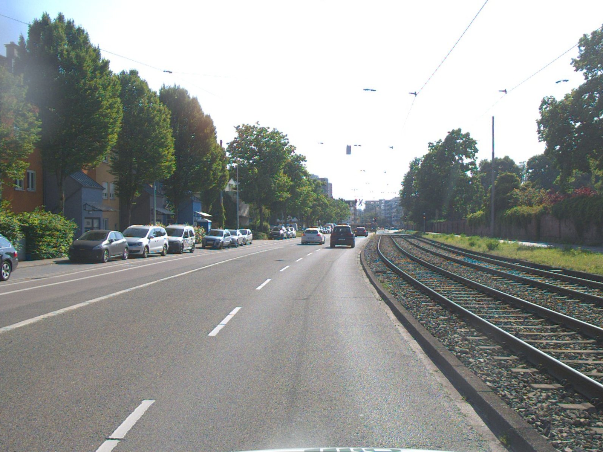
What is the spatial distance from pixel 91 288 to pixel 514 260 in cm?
1732

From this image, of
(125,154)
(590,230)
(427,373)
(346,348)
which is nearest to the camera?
(427,373)

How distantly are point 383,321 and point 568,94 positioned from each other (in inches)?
1699

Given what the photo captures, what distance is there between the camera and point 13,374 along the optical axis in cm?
630

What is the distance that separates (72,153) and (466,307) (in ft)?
90.0

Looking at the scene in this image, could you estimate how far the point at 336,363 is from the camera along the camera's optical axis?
685 cm

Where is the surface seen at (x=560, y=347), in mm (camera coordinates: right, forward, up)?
(3399, 7901, -1526)

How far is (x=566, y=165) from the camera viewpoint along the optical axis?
42.1 metres

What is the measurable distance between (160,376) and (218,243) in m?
44.3

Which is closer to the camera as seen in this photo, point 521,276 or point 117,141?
point 521,276

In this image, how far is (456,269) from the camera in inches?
860

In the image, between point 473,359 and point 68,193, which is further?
point 68,193

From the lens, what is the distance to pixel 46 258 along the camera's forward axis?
30.2m

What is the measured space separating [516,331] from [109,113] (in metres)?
30.0

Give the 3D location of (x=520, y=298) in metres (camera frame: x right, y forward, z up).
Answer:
(4.32, 11.88, -1.37)

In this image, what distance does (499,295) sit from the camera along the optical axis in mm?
13552

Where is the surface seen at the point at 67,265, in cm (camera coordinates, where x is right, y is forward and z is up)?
(-1043, 2751, -168)

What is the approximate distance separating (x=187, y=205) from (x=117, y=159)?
12344mm

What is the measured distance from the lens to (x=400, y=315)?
10.6 metres

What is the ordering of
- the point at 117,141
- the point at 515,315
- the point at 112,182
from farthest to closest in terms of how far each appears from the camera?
the point at 112,182, the point at 117,141, the point at 515,315

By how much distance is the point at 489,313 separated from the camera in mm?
10832

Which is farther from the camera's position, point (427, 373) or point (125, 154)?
point (125, 154)

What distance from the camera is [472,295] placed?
14.0 m
